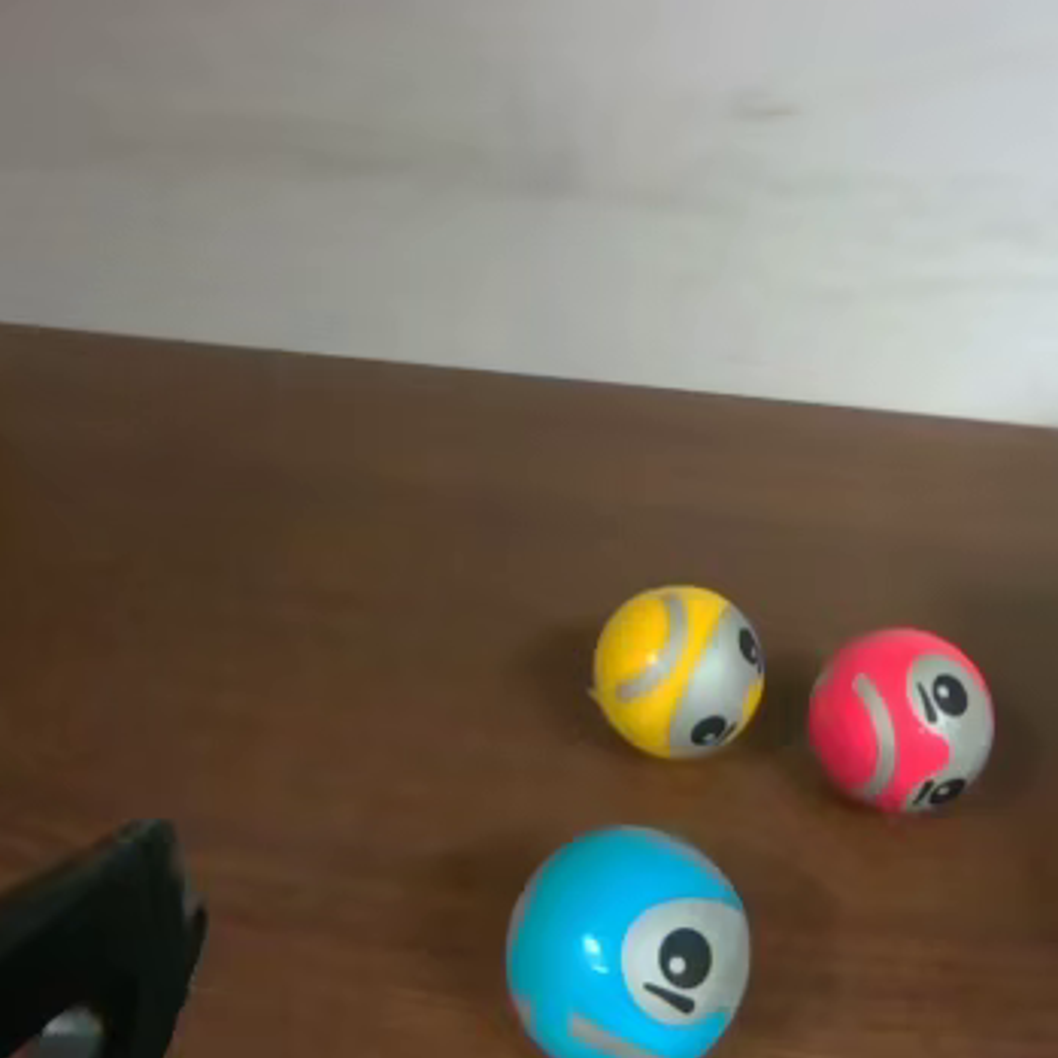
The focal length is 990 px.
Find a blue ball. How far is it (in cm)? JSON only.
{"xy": [626, 926], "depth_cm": 22.1}
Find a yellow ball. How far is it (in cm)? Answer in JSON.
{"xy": [680, 653], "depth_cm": 32.1}
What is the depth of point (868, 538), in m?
0.493
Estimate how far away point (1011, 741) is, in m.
0.368
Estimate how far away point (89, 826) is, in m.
0.311
